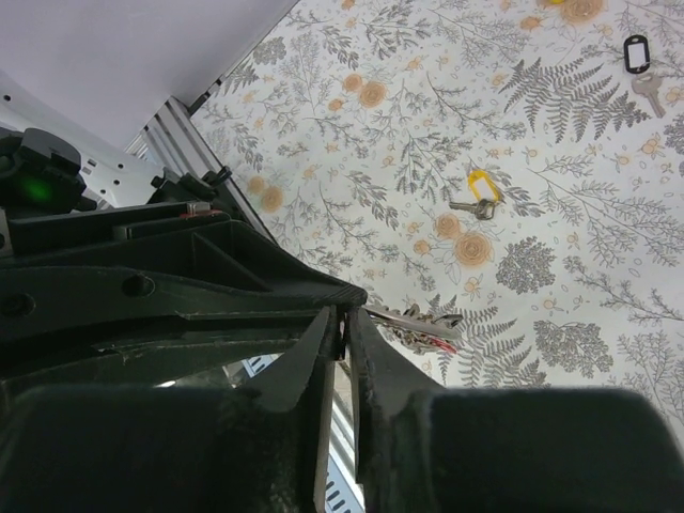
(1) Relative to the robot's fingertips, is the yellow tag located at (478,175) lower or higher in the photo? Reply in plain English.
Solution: In the photo, the yellow tag located at (478,175) appears higher than the robot's fingertips.
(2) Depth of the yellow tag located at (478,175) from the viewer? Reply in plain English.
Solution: Roughly 0.483 m.
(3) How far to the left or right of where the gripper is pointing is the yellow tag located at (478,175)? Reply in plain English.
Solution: 0.153 m right to line up with the yellow tag located at (478,175).
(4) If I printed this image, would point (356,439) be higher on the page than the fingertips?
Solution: No.
